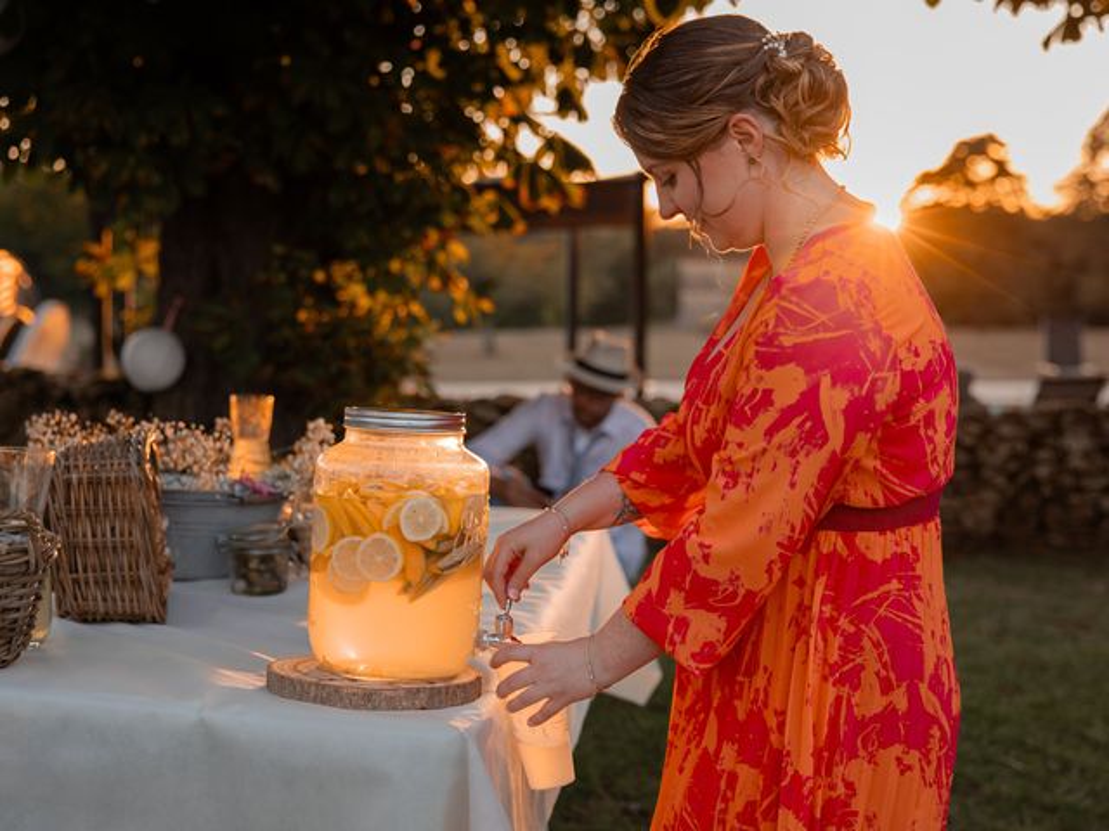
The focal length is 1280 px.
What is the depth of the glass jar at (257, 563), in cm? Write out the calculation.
Edge pixels: (257, 524), (257, 596)
Actual size ≈ 12.1 cm
Apparent size = 596 − 524 = 72 px
Distance from the camera = focal length × actual size / apparent size = 1280 × 12.1 / 72 = 215.1 cm
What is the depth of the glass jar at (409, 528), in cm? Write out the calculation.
Edge pixels: (406, 411), (391, 681)
Actual size ≈ 30.4 cm
Apparent size = √((406 − 391)² + (681 − 411)²) = 270 px
Distance from the camera = focal length × actual size / apparent size = 1280 × 30.4 / 270 = 144.1 cm
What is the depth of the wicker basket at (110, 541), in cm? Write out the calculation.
Edge pixels: (101, 440), (116, 623)
Actual size ≈ 26.3 cm
Apparent size = √((116 − 101)² + (623 − 440)²) = 184 px
Distance from the camera = focal length × actual size / apparent size = 1280 × 26.3 / 184 = 183.0 cm
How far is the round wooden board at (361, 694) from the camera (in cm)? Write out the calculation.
Edge pixels: (266, 680), (482, 692)
Actual size ≈ 24.4 cm
Apparent size = √((482 − 266)² + (692 − 680)²) = 216 px
Distance from the camera = focal length × actual size / apparent size = 1280 × 24.4 / 216 = 144.6 cm
